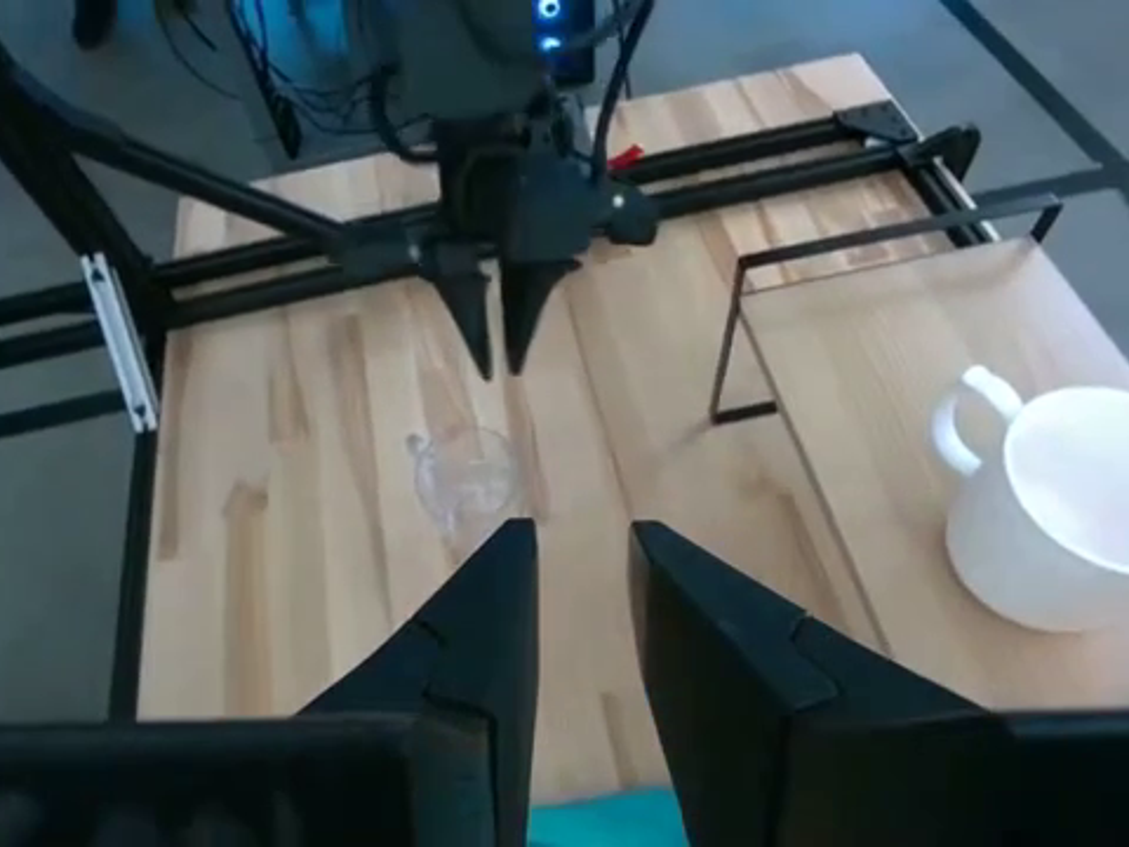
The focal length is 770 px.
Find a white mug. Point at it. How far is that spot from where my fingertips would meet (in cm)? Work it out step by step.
Where the fingertips would meet: at (602, 556), depth: about 10.9 cm
White mug: at (1085, 504), depth: about 30.4 cm
Ahead = object depth - fingertip depth = 30.4 - 10.9 = 19.5 cm
Right of the fingertips: about 21.3 cm
Down from the fingertips: about 1.3 cm
Straight-line distance = sqrt(ahead^2 + right^2 + down^2) = sqrt(19.5^2 + 21.3^2 + 1.3^2) = 28.9 cm
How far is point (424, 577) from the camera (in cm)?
56.6
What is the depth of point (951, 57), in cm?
215.6
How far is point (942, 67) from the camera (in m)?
2.14
